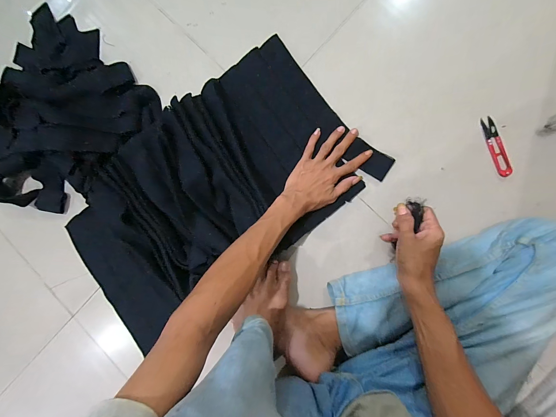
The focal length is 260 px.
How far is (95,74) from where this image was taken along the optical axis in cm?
51.5

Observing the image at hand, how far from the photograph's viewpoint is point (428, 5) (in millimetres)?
461

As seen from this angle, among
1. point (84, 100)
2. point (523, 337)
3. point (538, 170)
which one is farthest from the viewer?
point (84, 100)

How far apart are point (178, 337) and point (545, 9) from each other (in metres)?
0.77

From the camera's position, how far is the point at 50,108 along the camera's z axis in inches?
18.89

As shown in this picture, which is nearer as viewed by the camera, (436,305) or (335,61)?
(436,305)

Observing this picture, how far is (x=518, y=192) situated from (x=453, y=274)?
0.672 ft

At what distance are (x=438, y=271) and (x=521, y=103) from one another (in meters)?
0.33

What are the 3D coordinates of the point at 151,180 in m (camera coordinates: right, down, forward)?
(-0.244, -0.054, 0.493)

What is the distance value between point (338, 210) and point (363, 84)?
239 mm

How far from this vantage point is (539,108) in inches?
17.46

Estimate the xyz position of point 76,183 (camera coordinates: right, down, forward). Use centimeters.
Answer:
(-40.6, -5.0, 51.3)

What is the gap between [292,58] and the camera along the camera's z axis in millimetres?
490

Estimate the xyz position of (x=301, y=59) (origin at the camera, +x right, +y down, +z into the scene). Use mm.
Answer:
(44, -285, 488)

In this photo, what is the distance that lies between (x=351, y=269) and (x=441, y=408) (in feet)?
0.74

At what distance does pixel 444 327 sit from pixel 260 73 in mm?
507

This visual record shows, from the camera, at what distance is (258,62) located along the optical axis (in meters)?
0.49

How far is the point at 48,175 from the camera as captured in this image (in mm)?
561

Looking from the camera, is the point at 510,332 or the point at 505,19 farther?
the point at 505,19

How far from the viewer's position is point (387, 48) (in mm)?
468

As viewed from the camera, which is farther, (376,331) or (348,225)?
(348,225)

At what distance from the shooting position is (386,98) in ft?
1.55

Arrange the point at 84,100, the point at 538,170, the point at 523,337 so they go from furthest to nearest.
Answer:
the point at 84,100, the point at 538,170, the point at 523,337
